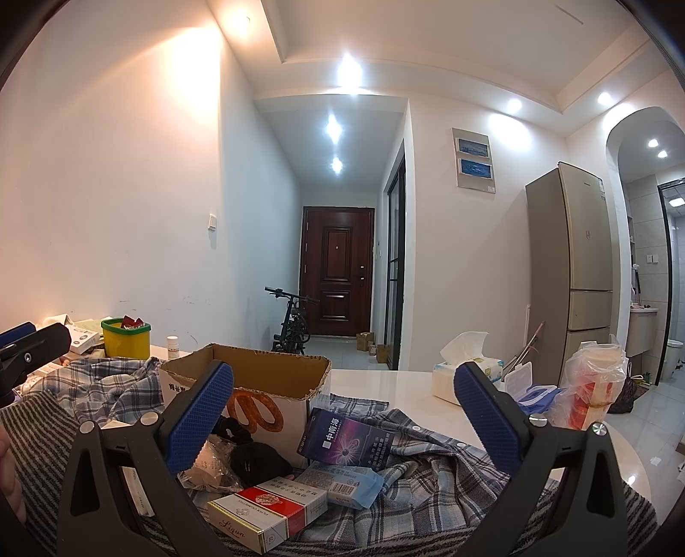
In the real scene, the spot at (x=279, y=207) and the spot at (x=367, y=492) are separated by 3.00m, point to point.
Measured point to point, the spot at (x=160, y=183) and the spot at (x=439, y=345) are 1.83m apart.
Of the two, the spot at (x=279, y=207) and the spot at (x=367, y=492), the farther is the spot at (x=279, y=207).
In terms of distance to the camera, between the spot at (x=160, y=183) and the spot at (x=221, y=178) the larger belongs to the spot at (x=221, y=178).
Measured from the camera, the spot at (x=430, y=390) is 0.47m away.
